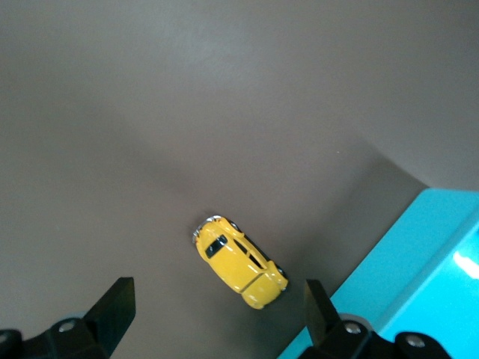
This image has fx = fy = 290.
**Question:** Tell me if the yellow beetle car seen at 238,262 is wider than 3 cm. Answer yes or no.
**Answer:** yes

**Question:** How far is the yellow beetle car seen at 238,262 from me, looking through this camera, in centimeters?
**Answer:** The yellow beetle car seen at 238,262 appears at a camera distance of 28.2 cm.

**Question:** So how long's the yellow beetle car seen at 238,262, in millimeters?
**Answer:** The estimate for the length of the yellow beetle car seen at 238,262 is 107 mm.

